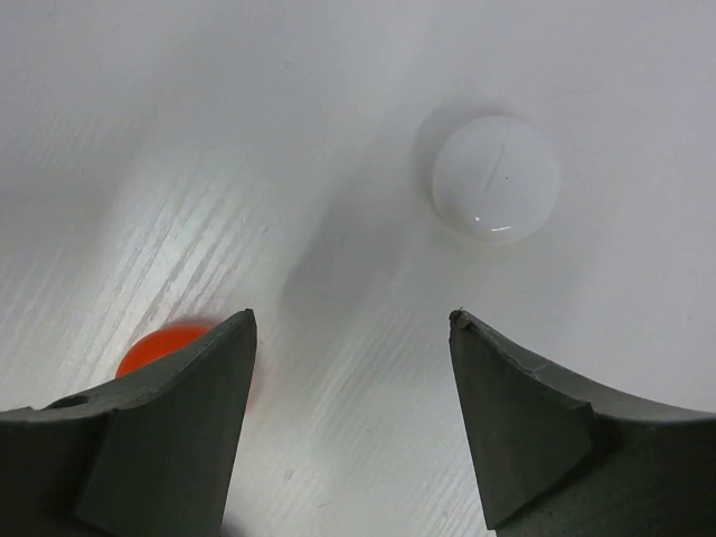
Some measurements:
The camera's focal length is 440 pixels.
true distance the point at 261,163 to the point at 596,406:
142 millimetres
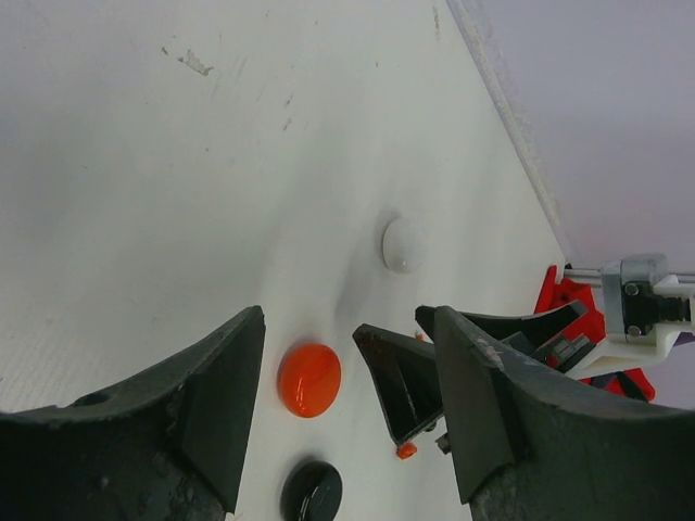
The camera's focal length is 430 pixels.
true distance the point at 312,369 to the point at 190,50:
199 millimetres
